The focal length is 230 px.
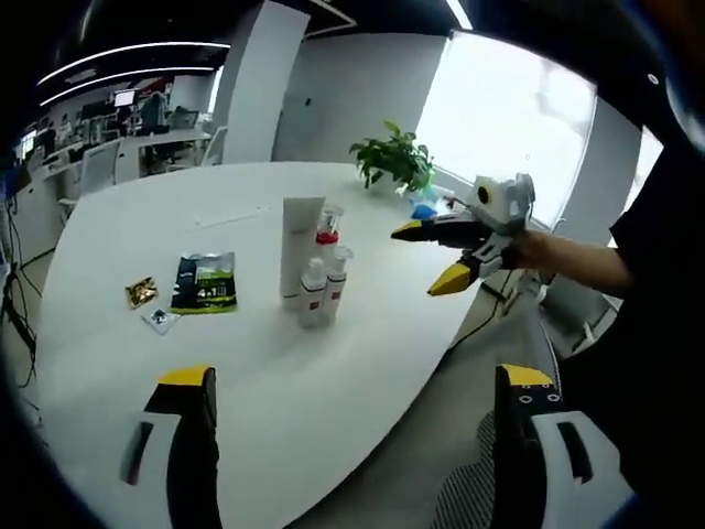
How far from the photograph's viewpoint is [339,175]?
122.7 cm

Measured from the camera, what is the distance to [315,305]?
0.321 metres

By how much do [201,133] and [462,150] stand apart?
2.882 m

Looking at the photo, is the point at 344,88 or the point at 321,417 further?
the point at 344,88

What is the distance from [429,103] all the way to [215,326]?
2.812 m

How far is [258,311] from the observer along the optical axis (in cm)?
34.4

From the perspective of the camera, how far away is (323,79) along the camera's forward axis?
2.646m

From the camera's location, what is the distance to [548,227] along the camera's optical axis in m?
1.731

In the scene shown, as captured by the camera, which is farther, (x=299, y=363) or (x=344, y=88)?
(x=344, y=88)

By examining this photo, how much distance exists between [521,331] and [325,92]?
363.0cm

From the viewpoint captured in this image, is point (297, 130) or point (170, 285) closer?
point (170, 285)

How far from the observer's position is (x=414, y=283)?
1.755 feet

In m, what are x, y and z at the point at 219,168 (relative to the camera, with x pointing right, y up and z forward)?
(-0.645, 0.453, 0.892)

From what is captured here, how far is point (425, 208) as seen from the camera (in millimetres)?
933

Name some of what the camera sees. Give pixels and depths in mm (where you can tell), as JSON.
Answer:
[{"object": "small packet", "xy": [160, 322], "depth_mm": 252}, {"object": "white bench", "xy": [132, 231]}]

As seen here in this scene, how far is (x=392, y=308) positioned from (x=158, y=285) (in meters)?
0.447

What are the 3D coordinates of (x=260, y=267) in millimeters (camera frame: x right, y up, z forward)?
(-189, -5, 431)

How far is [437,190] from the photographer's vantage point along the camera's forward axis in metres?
1.534
